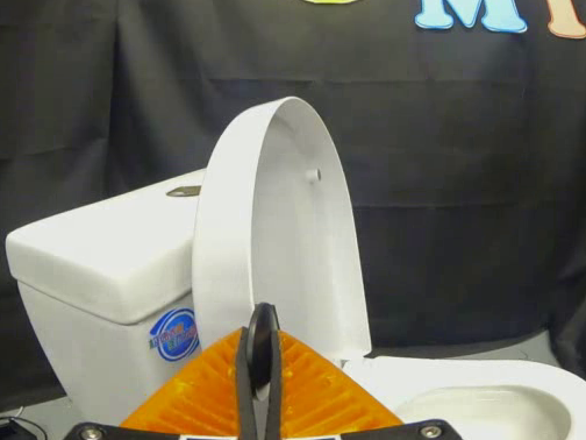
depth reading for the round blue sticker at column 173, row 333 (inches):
7.4
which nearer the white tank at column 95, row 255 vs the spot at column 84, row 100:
white tank at column 95, row 255
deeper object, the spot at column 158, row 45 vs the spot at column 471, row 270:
spot at column 471, row 270
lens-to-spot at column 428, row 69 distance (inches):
40.4
